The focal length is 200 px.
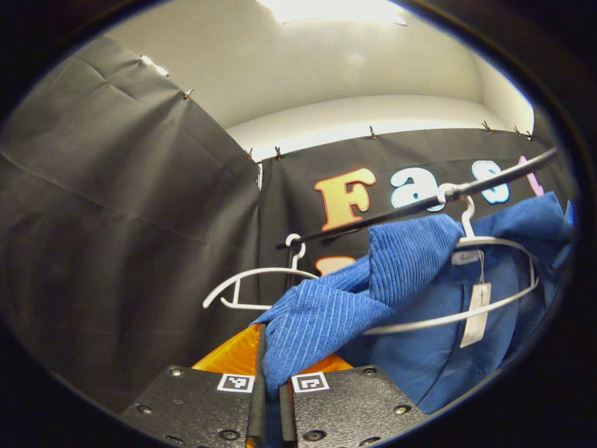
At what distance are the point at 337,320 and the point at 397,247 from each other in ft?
0.243

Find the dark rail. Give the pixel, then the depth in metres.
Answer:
(424,202), 0.209 metres

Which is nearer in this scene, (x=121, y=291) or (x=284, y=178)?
(x=121, y=291)

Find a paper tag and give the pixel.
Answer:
(472, 331)

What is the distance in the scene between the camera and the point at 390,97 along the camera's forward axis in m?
1.655

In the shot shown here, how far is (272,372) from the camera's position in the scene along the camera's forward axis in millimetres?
74

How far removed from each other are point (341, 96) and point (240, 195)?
2.043 metres

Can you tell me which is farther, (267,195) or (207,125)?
(267,195)

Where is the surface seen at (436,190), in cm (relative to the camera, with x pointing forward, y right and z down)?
(65.9, 56.9, -15.5)

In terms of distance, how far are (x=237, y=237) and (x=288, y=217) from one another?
0.259 m

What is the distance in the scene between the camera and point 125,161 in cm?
38.2

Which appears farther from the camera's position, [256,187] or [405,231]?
[256,187]

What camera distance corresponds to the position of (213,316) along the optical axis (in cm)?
56.8

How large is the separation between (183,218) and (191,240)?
0.090 metres

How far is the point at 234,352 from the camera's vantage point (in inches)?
3.47

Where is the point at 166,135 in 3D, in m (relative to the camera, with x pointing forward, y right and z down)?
(0.538, -0.465, -0.372)

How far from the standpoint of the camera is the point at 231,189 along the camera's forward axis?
2.934ft

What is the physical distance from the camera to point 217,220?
758mm

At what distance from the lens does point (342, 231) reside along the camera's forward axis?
1.192 ft

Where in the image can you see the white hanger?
(479, 241)

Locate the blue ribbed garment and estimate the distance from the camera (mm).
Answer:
(330,305), 119 mm
